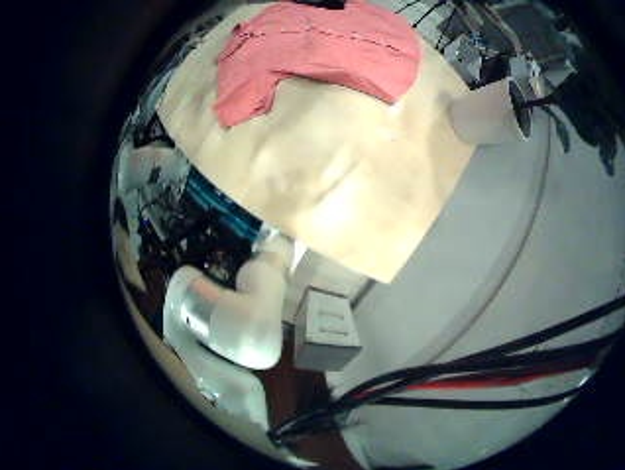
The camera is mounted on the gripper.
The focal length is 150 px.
[request] Say whether pixel (309, 280) sits closer to the lens than pixel (447, 272) does. Answer yes or no.
[reply] No
[request] Say whether pixel (456, 162) sits closer to the lens than pixel (478, 238) does. Answer yes or no.
[reply] Yes
[request] Estimate the distance from the camera to pixel (321, 87). I need it in centimetres. Just the number.
[reply] 25.2
[request] For the log: distance between pixel (423, 93) and pixel (344, 225) in centimetres? Just the number.
[reply] 44.7
[request] Pixel (344, 225): less than 64 cm from camera? Answer yes or no.
[reply] Yes
